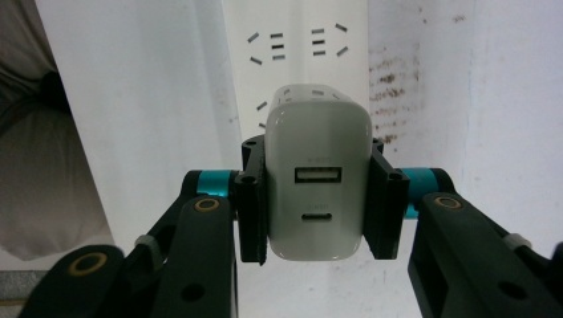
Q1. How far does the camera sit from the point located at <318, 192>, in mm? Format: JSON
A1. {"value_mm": 93}

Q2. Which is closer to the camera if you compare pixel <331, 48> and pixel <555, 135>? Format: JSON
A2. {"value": "pixel <331, 48>"}

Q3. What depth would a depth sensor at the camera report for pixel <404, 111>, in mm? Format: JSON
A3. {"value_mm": 217}

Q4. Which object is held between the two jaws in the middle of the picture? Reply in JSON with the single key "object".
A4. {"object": "USB charger"}

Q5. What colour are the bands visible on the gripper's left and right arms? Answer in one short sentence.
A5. The bands are teal.

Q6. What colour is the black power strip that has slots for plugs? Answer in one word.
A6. White

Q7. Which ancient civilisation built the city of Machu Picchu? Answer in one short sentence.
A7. Machu Picchu was built by the Inca.

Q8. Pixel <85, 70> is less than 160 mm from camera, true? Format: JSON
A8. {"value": false}

